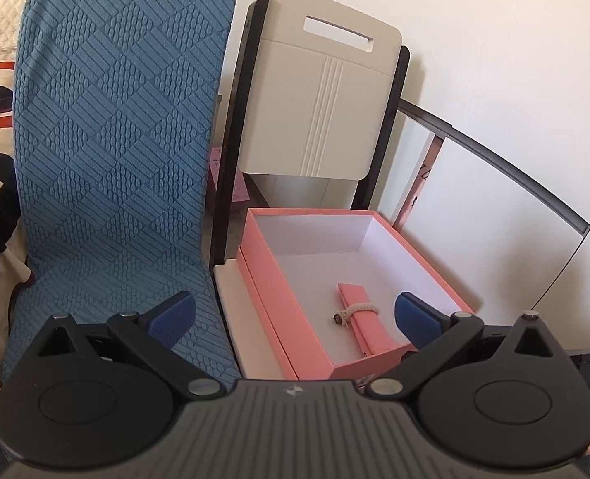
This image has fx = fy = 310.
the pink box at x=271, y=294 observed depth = 48.7 cm
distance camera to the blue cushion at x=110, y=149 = 41.1 cm
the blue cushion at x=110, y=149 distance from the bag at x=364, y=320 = 52.5 cm
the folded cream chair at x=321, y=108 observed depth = 55.2 cm
